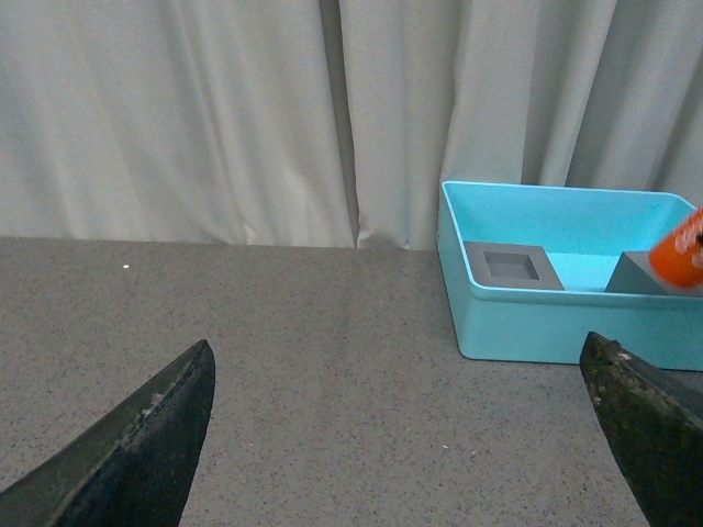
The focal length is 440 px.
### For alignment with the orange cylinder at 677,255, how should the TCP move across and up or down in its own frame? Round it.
Right 10 inches, down 4 inches

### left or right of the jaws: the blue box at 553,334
Right

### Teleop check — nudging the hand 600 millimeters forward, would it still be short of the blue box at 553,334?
No

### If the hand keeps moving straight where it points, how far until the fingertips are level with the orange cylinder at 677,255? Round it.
9 inches

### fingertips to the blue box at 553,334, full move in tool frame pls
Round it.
Right 7 inches, down 8 inches, forward 10 inches

